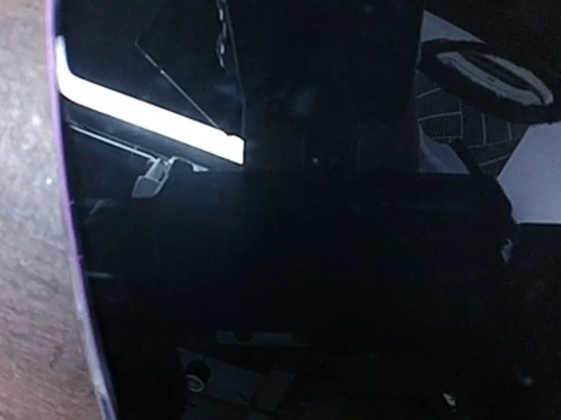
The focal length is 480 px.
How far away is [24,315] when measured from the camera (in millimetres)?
77

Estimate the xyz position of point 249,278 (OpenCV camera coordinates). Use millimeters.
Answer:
(-4, 9, 65)

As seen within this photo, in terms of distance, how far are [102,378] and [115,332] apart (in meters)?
0.012

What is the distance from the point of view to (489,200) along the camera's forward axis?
0.198 ft

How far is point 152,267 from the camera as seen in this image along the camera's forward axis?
0.215 ft

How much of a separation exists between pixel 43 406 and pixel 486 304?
8.7 centimetres

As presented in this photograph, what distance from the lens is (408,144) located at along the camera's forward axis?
5.8 centimetres

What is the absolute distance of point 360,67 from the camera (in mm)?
55

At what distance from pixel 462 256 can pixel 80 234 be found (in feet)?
0.177

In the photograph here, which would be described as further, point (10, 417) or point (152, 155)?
point (10, 417)

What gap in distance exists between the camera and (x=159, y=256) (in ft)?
0.213

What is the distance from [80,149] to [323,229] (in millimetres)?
34

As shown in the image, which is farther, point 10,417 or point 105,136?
point 10,417

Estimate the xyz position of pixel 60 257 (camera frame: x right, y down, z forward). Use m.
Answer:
(-0.036, 0.007, 0.072)

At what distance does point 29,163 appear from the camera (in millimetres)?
66

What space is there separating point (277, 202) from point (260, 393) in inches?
1.24

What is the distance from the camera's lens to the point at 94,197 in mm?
63

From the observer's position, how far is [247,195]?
0.061m

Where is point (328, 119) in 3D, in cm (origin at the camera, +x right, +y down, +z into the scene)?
(0.6, -1.1, 5.7)
